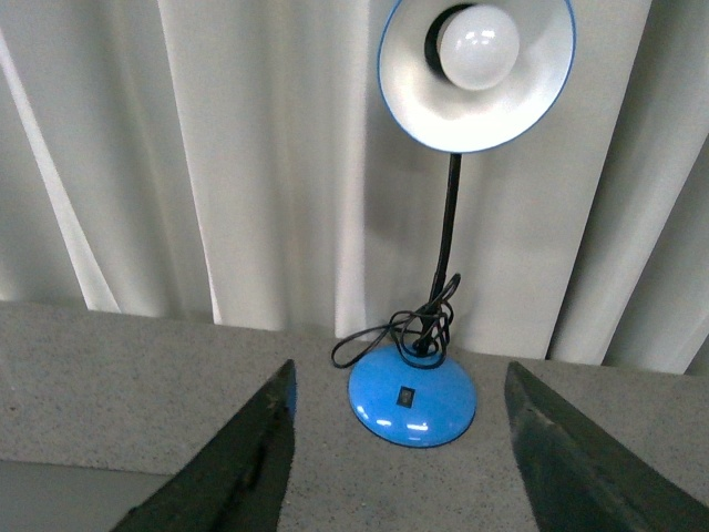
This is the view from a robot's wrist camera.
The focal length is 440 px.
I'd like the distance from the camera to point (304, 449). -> 16.9 inches
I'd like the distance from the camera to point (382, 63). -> 11.1 inches
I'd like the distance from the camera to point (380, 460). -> 16.6 inches
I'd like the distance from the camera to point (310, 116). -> 17.9 inches
